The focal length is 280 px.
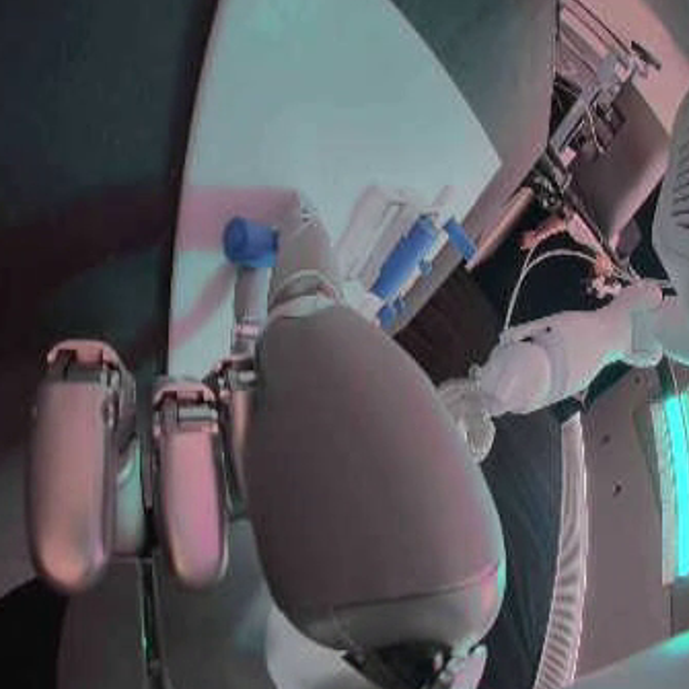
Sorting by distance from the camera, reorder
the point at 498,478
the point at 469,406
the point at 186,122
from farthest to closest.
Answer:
the point at 498,478 > the point at 469,406 > the point at 186,122

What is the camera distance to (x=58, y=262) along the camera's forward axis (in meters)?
0.05

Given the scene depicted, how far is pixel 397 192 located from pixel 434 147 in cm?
3.8

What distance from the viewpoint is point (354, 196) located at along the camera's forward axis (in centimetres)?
14.7

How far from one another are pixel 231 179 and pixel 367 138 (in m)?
0.07

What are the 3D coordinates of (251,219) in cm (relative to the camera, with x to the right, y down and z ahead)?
(-3.7, -4.2, 10.4)

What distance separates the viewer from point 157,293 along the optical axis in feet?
0.31

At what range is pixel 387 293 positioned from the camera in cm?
23.3

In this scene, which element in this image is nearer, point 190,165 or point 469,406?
point 190,165

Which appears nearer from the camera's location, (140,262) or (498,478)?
(140,262)

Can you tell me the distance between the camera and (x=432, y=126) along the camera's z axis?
0.15m

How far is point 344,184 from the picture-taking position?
132mm

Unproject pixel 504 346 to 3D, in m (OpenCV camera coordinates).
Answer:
(0.256, 0.002, 0.407)

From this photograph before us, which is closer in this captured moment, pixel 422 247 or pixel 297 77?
pixel 297 77

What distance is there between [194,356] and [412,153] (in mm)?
163

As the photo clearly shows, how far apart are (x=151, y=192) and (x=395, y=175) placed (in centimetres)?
14.0

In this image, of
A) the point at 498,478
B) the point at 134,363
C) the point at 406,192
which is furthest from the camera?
the point at 498,478

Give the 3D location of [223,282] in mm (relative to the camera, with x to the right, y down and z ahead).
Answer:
(-55, -23, 118)

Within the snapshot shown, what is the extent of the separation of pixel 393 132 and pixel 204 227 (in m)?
0.10

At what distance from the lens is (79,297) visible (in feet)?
0.22

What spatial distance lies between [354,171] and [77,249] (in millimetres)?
124

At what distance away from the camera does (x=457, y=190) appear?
0.851 ft

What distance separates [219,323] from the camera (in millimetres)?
137
